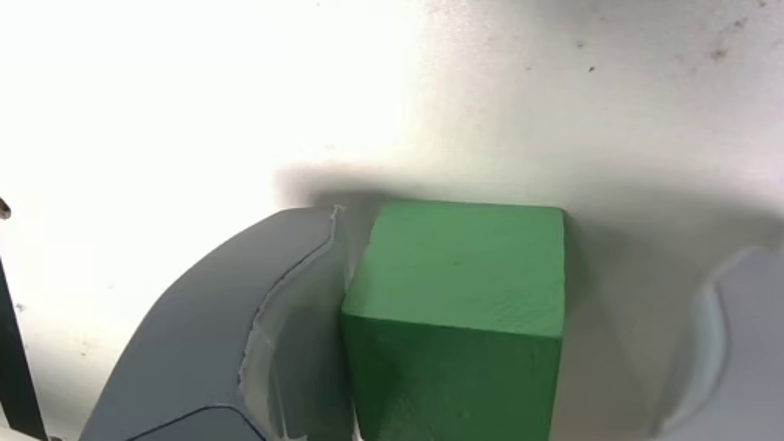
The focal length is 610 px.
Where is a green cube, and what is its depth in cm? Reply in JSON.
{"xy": [458, 325], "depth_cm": 10.4}
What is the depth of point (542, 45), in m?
0.111
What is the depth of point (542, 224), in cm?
12.4
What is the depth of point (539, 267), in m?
0.113
